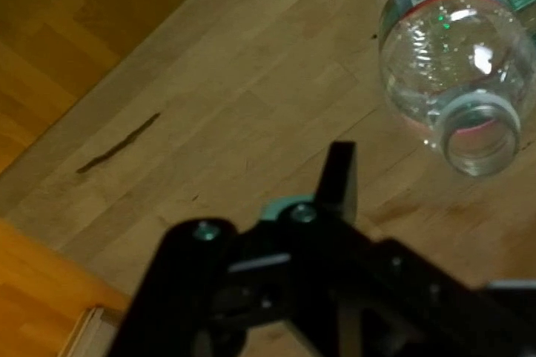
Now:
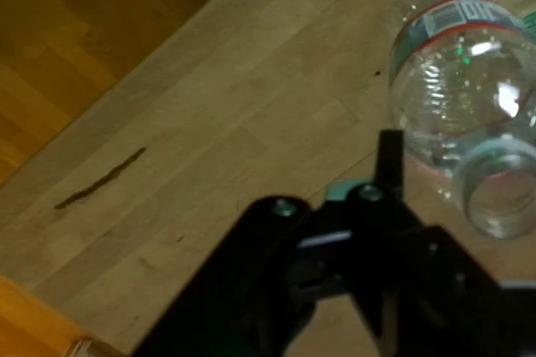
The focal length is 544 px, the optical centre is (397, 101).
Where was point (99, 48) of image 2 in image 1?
[95, 23]
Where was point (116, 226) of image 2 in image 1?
[134, 187]
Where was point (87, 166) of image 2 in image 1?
[105, 132]
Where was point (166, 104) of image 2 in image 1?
[177, 71]
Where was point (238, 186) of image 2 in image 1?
[247, 146]
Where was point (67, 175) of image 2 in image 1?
[87, 140]
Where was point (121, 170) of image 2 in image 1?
[137, 135]
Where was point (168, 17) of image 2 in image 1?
out of view
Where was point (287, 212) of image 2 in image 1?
on the gripper
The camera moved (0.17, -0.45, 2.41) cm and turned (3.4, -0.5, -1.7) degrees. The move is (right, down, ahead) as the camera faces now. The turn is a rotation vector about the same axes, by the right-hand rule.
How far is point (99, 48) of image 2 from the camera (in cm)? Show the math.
In image 1: (95, 23)
Lens distortion: small
Corrected for the turn = (95, 23) rotated by (-3.4, 0.5, 1.7) degrees = (105, 47)
Shift in x = 105 − 99 = 6 px, too small to triangulate
Depth by eye ≈ 124.1 cm
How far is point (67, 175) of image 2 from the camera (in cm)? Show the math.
In image 1: (87, 140)
Lens distortion: small
Corrected for the turn = (87, 140) rotated by (-3.4, 0.5, 1.7) degrees = (90, 163)
Shift in x = 90 − 67 = 23 px
Pixels from centre = 90 − 397 = -307 px
Depth = (focal length × move right − pixels from centre × move ahead) / shift = (544 × 0.17 − (-307) × 2.41) / 23 = (92.48 − (-739.87)) / 23 = 832.35 / 23 = 36.2 cm
